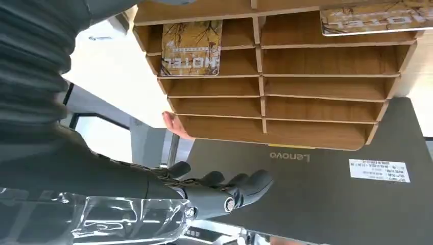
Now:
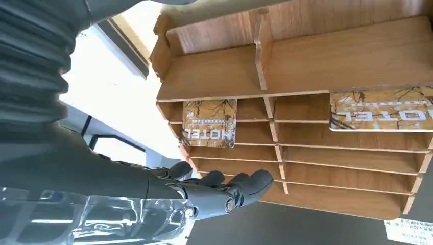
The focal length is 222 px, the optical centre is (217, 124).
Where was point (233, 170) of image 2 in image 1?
[215, 111]
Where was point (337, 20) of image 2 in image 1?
out of view
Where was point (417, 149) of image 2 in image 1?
[389, 73]
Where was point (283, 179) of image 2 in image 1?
[263, 116]
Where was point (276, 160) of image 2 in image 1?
[258, 94]
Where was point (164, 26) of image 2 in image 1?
out of view
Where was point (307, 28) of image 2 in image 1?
out of view
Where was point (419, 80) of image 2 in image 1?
out of view
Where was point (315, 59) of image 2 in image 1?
out of view
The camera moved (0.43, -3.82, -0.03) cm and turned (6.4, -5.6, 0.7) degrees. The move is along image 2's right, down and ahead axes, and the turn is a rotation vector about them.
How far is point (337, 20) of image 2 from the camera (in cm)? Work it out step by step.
Match in image 1: out of view, so can't triangulate
Depth by eye ≈ 14.9 cm
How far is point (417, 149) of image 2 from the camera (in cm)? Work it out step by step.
Match in image 1: (389, 73)
Lens distortion: small
With the camera's turn undone = (389, 73) rotated by (-6.4, 5.6, -0.7) degrees = (422, 93)
Shift in y = 93 - 149 = -56 px
Pixels from centre = 93 - 124 = -31 px
Depth = (focal length * move down - pixels from centre * move ahead) / shift = (222 * (-3.82) - (-31) * (-0.03)) / (-56) = (-848.04 - 0.93) / (-56) = -848.97 / (-56) = 15.2 cm
